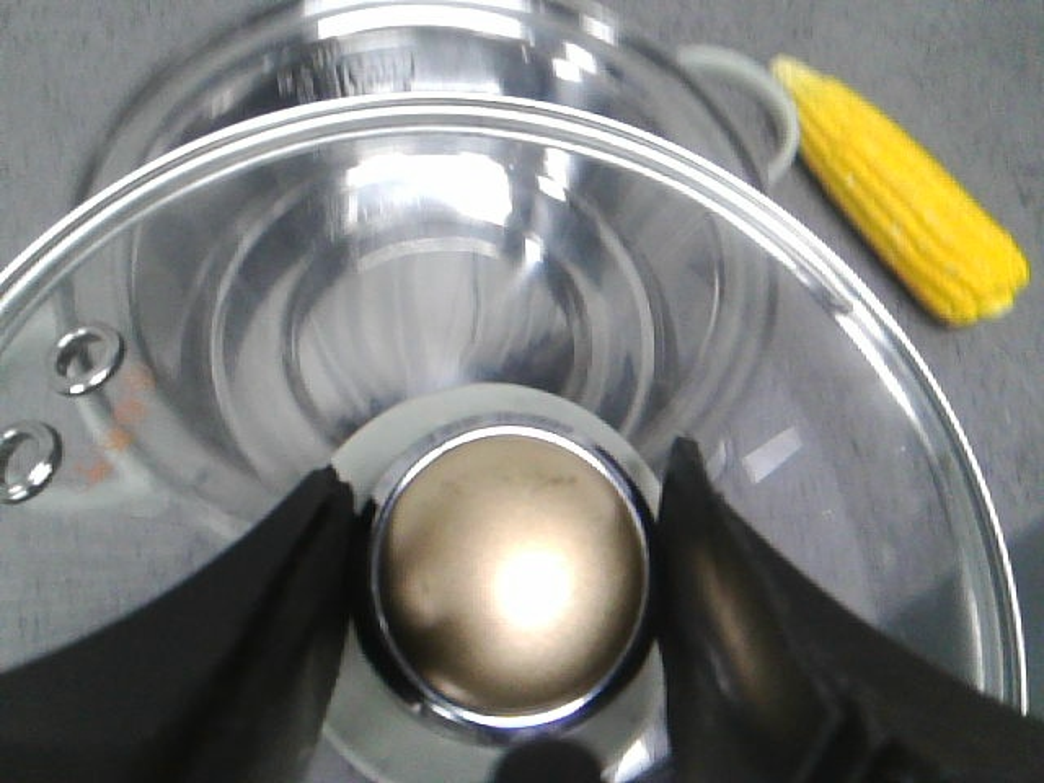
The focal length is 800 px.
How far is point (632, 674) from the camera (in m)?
0.106
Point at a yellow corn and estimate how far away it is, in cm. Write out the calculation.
Location: (958, 261)
Edge pixels: (791, 94), (1005, 309)
Apparent size = √((1005 - 791)² + (309 - 94)²) = 303 px
Physical size ≈ 15.7 cm
Depth = focal length · physical size / apparent size = 800 · 15.7 / 303 = 41.5 cm
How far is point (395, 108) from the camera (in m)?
0.194
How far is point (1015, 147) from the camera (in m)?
0.480
